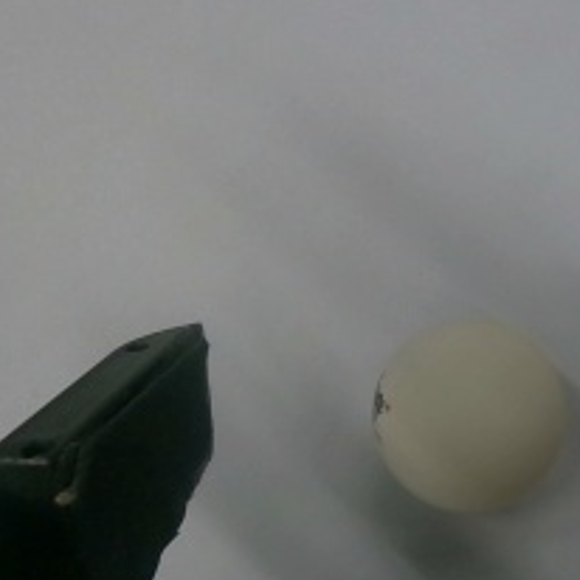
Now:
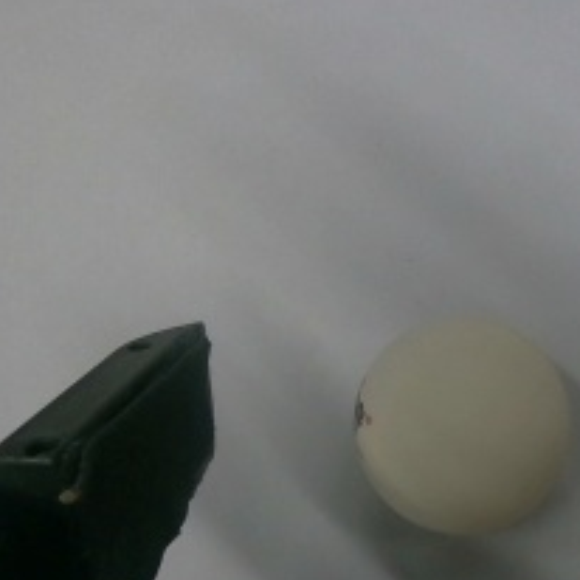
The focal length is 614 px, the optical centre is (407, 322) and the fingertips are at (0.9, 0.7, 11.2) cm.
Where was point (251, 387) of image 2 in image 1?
[266, 385]
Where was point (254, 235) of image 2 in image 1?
[264, 247]
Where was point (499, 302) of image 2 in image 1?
[502, 312]
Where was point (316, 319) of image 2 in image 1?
[329, 324]
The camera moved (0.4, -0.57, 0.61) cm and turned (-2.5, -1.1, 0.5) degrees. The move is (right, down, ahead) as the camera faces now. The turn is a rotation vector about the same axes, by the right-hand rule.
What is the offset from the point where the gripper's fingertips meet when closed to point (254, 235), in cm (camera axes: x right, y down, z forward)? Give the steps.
Match in image 1: (264, 247)
Lens distortion: small
Without the rotation = (264, 247) rotated by (2.5, 1.1, -0.5) degrees = (275, 221)
Shift in x = 275 - 254 = 21 px
Pixels from centre = 275 - 407 = -132 px
Depth = (focal length * move right - pixels from centre * move ahead) / shift = (614 * 0.4 - (-132) * 0.61) / 21 = (245.6 - (-80.52)) / 21 = 326.12 / 21 = 15.5 cm
Right of the camera = (x - centre x) * depth / focal length = (254 - 407) * 15.5 / 614 = -3.9 cm
Down from the camera = (y - centre y) * depth / focal length = (235 - 322) * 15.5 / 614 = -2.2 cm
Offset = (right, down, depth) - fingertips = (-3.9, -2.2, 15.5) - (0.9, 0.7, 11.2) = (-4.8, -2.9, 4.3) cm
Is that point where the fingertips would close? no
